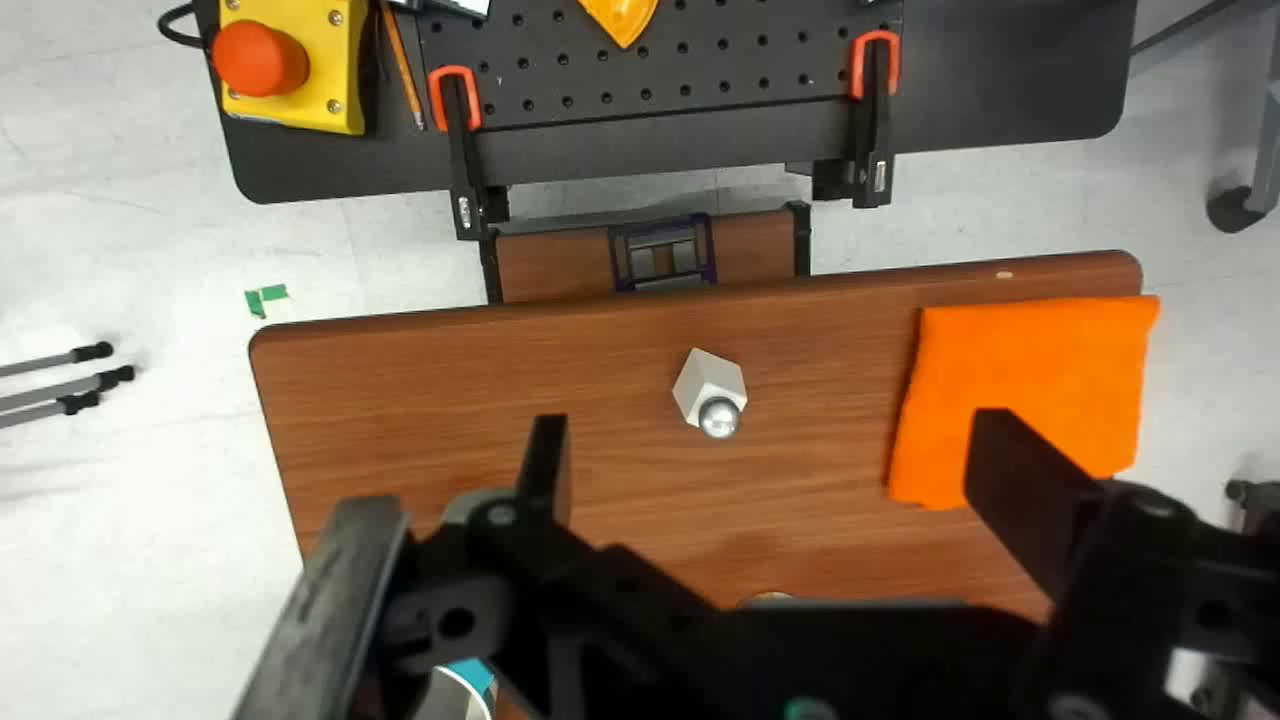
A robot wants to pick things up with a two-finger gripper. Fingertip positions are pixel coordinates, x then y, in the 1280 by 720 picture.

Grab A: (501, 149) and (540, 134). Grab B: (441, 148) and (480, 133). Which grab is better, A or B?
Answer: B

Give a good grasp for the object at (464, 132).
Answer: [[439, 161], [492, 148]]

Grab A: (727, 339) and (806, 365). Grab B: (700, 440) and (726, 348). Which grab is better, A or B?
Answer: B

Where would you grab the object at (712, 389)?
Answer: [[665, 409], [759, 382]]

